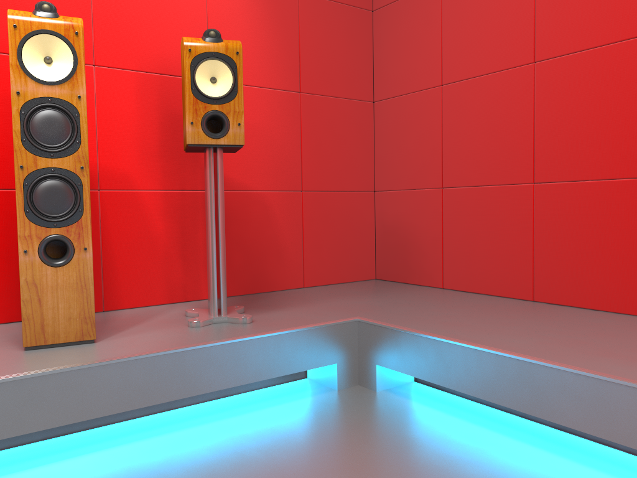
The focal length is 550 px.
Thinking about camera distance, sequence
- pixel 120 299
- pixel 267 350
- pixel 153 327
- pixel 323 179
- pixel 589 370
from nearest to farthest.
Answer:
pixel 589 370
pixel 267 350
pixel 153 327
pixel 120 299
pixel 323 179

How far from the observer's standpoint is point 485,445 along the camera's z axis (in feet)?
5.01

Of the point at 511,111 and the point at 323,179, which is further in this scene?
the point at 323,179

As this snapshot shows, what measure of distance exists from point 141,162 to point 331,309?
40.0 inches

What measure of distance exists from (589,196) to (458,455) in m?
1.20

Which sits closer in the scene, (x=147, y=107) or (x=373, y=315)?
(x=373, y=315)

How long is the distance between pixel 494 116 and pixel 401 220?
755 millimetres

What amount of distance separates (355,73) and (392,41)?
255 mm

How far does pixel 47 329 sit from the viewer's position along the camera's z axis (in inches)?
66.0

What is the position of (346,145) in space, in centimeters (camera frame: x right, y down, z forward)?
(15, -50, 299)

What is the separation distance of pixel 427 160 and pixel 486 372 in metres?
1.44

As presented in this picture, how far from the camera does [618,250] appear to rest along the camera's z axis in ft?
6.73

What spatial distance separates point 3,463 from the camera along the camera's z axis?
147cm

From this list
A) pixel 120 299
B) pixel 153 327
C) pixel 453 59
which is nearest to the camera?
pixel 153 327

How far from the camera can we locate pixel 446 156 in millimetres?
2694

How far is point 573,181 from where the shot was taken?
2.18 m

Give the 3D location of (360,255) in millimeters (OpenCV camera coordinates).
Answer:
(234, 92, 3080)

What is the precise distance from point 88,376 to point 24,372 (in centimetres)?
16

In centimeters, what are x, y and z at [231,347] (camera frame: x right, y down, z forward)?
(-27, 34, 174)

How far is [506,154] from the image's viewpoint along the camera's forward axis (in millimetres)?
2420

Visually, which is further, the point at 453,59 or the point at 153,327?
the point at 453,59

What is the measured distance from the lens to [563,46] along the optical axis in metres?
2.18

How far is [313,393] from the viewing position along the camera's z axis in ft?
6.51
